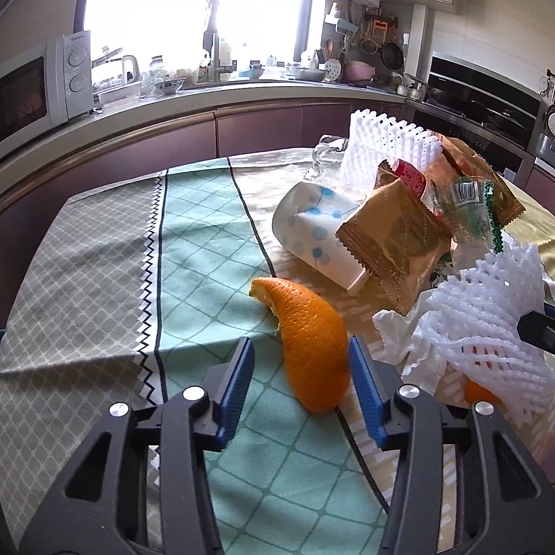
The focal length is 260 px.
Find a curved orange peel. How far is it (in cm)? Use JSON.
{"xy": [312, 346], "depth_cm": 12.1}
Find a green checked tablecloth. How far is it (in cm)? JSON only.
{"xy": [195, 265], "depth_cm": 18.7}
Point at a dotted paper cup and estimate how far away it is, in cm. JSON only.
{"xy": [319, 235], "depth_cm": 16.7}
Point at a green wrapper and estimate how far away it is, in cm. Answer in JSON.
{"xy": [473, 209], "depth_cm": 15.1}
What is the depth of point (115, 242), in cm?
19.2
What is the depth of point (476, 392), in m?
0.12
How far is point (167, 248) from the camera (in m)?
0.20
